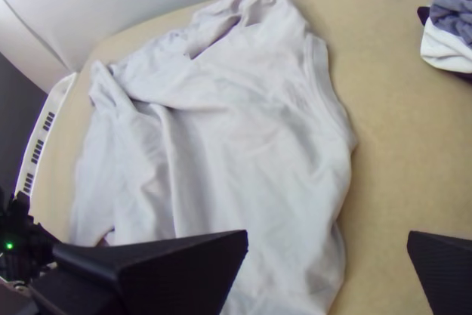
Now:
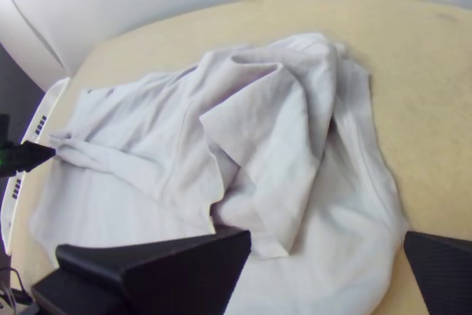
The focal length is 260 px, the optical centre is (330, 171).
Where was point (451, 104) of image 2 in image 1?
[387, 61]
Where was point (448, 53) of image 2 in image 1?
[390, 23]
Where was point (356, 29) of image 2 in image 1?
[317, 12]
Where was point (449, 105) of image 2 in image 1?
[385, 61]
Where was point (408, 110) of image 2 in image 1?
[352, 67]
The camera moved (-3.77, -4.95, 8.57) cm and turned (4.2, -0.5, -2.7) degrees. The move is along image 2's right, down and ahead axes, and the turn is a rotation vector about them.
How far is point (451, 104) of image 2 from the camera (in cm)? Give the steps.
Same point in image 1: (387, 61)
Lens distortion: too large to triangulate
Estimated depth: about 23.2 cm
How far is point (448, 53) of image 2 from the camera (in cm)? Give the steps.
Same point in image 1: (390, 23)
Lens distortion: too large to triangulate
Estimated depth: about 26.2 cm
